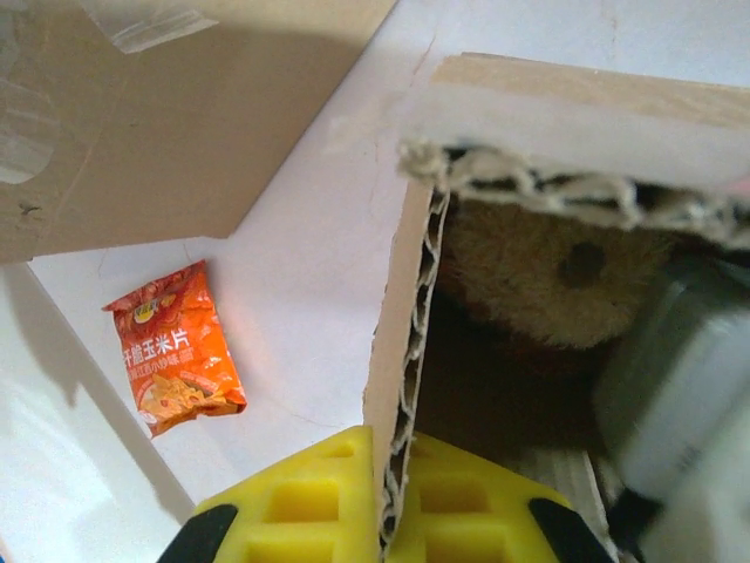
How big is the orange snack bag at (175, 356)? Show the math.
Real span ≈ 13.0 cm
Endpoints: (153, 281), (193, 417)
Span in pixels = √((193 − 153)² + (417 − 281)²) = 142 px
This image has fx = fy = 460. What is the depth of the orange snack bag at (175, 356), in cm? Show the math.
Distance = focal length × real span / span in pixels = 460 × 13.0 / 142 = 42.1 cm
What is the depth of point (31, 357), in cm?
52.5
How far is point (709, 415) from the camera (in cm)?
7.4
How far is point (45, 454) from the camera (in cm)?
47.8
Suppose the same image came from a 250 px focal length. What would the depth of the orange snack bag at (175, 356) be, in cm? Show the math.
Distance = focal length × real span / span in pixels = 250 × 13.0 / 142 = 22.9 cm
